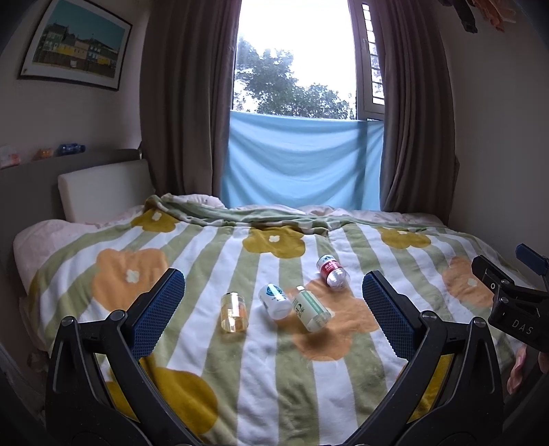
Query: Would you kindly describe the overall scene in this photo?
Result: This is a bedroom seen from a gripper's camera, with black and blue gripper fingers reaching in from the lower edge. A large bed stands in front of a tall window with dark curtains, and a few small containers are lying on it. A framed picture hangs on the wall to the left.
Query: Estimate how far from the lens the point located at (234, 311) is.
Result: 41.5 centimeters.
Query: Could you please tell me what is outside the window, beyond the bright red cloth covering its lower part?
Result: Trees and a bright sky are visible outside, though the cloth over the lower part of the window is light blue rather than red.
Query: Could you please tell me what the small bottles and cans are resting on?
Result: They are resting on the striped, flower-patterned cover of the bed.
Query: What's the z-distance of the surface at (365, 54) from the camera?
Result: 108.8 centimeters.
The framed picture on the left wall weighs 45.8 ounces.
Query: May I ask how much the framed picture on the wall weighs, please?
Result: 45.8 ounces
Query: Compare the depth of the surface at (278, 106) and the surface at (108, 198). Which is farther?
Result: The surface at (278, 106).
